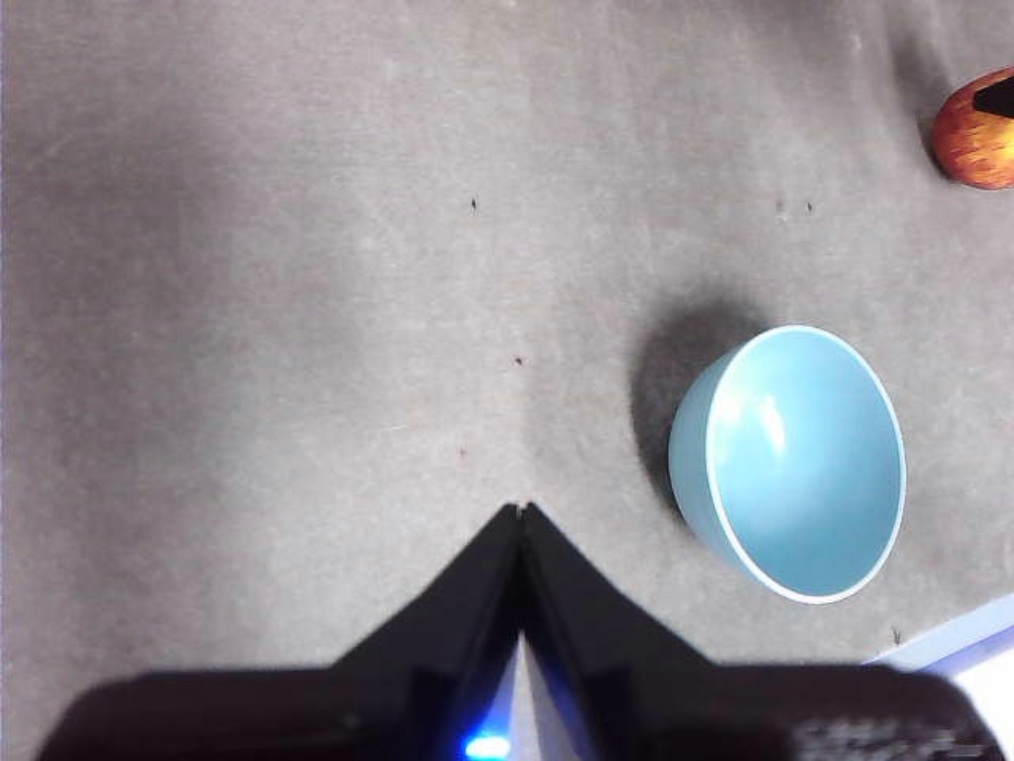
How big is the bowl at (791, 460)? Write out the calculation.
True span ≈ 12.3 cm
Edges: (705, 370), (889, 555)
Span in the image = sqrt((889 - 705)^2 + (555 - 370)^2) = 261 px
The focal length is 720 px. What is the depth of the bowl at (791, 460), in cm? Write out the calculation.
Depth = focal length * true span / span in the image = 720 * 12.3 / 261 = 33.9 cm
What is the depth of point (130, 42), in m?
0.269
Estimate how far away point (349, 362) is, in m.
0.289
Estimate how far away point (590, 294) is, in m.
0.346
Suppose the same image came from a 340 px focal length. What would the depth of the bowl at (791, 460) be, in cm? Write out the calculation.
Depth = focal length * true span / span in the image = 340 * 12.3 / 261 = 16.0 cm
